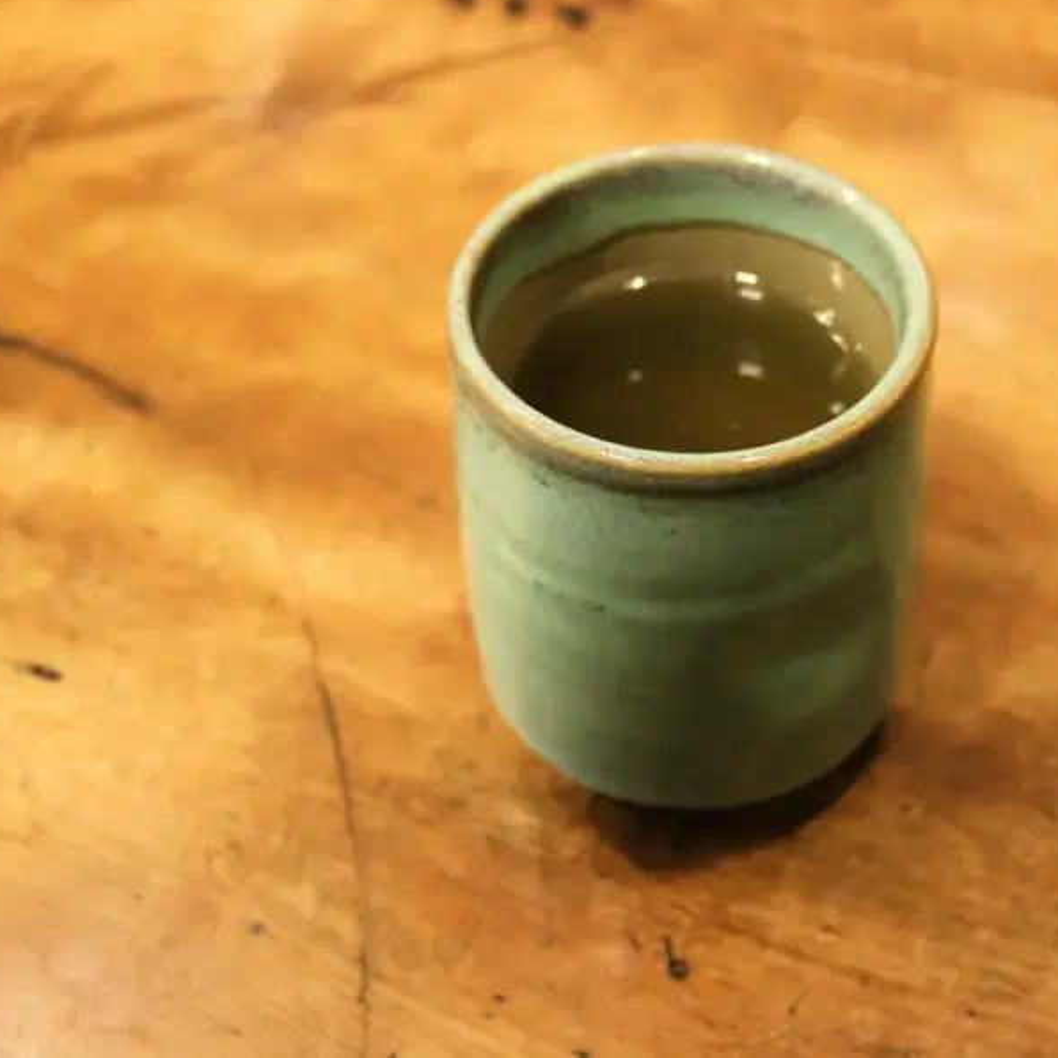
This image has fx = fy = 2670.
- the teacup at pixel (687, 542) grip opening (m): 0.070
- the tea at pixel (698, 339) len (m): 0.062
- the cup rim long side (m): 0.072
- the tea at pixel (698, 339) or the cup rim farther away: tea
